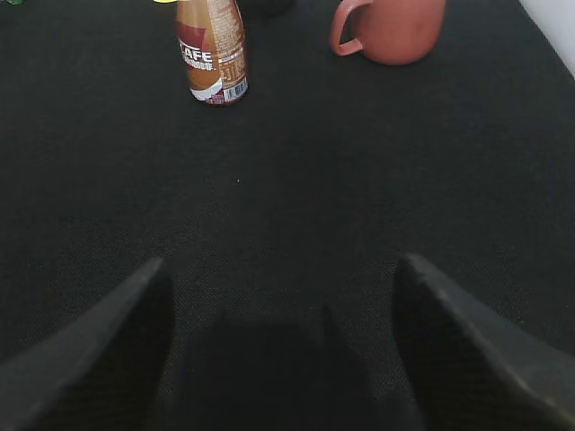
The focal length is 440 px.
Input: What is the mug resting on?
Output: A black surface
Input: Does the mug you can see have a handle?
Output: Yes, the mug has a handle.
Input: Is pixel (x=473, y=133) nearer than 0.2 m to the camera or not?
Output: No.
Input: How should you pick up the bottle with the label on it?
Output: Grip it gently around its sides and keep it upright.
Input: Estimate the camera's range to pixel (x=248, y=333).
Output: 0.260 m.
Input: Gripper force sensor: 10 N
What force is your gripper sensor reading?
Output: 10 N
